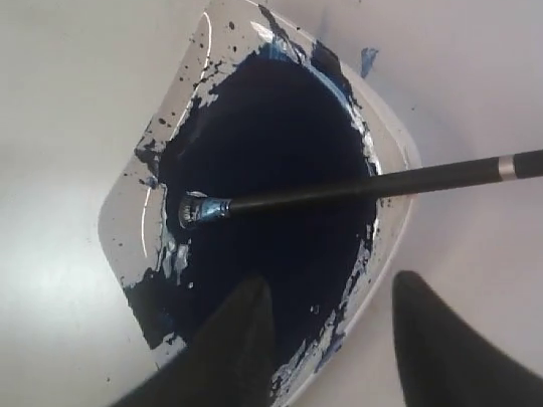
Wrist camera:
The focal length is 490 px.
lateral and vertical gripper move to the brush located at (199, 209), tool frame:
Left by 8.7 cm; down by 7.1 cm.
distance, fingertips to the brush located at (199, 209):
25.5 cm.
